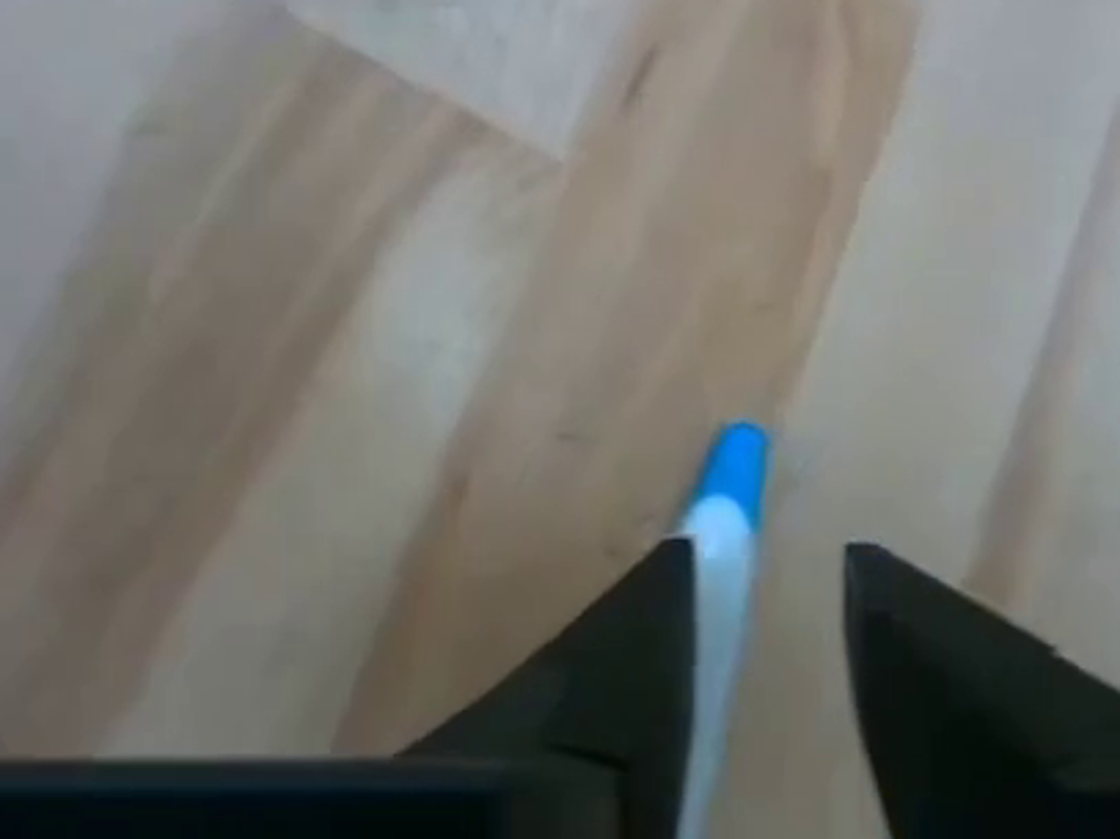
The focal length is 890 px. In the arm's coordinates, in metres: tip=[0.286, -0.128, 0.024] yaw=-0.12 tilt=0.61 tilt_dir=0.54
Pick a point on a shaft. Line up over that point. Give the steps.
Shaft: pixel (716, 579)
Spot straight below the gripper: (712, 561)
Gap right in the image ≈ 0.001 m
Gap up in the image ≈ -0.002 m
Image right, in the arm's axes = (cos(yaw), sin(yaw)) = (cos(-0.12), sin(-0.12)) = (0.993, -0.120)
Image up, in the arm's axes = (-sin(yaw), cos(yaw)) = (0.120, 0.993)
Move = gap right × image right + gap up × image up = 0.001 × (0.993, -0.120) + (-0.002) × (0.120, 0.993) = (0.001, -0.002) m
New position = tip + move = (0.286, -0.128) + (0.001, -0.002) = (0.287, -0.130) m
Distance to move = √(0.001² + (-0.002)²) = 0.002 m
Lined up before moving (within 0.02 m)? 0.002 < 0.02, so yes
